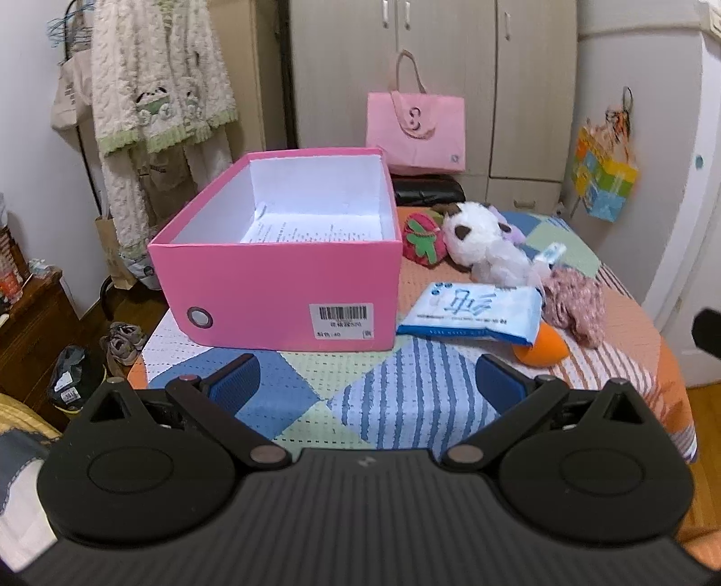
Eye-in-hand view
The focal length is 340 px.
- the open pink cardboard box @ <280, 288> ↔ the blue-and-white tissue pack @ <473, 310> distance (cm): 16.9
- the patchwork-covered table @ <405, 400> ↔ the white fluffy plush animal @ <482, 243> distance (cm): 21.0
- the red strawberry plush @ <421, 240> ↔ the spot at pixel <230, 212> distance (cm): 25.0
- the spot at pixel <171, 319> ↔ the spot at pixel <287, 415> distance (cm): 19.0
- the spot at pixel <345, 297> ↔ the spot at pixel <148, 453> distance (cm): 21.3
- the spot at pixel <572, 122> ↔ the spot at pixel <531, 348> distance (cm): 127.0
- the open pink cardboard box @ <280, 288> vs the red strawberry plush @ <421, 240> farther: red strawberry plush
